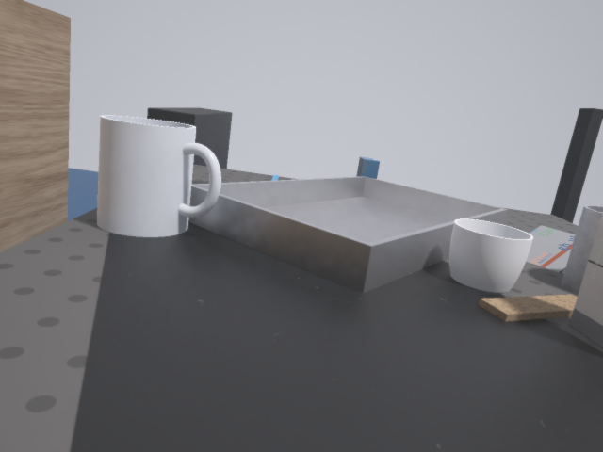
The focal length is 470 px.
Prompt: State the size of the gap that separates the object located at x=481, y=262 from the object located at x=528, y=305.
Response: about 18 millimetres

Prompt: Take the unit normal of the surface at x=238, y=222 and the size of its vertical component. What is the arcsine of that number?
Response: about 0°

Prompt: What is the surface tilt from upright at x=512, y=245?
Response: about 0°

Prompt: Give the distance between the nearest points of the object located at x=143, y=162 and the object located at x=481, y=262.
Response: about 206 millimetres

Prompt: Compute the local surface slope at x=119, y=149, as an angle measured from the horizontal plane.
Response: about 90°

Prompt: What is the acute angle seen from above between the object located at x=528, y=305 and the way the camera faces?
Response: about 65°

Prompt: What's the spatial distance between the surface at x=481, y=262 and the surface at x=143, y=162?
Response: about 290 millimetres

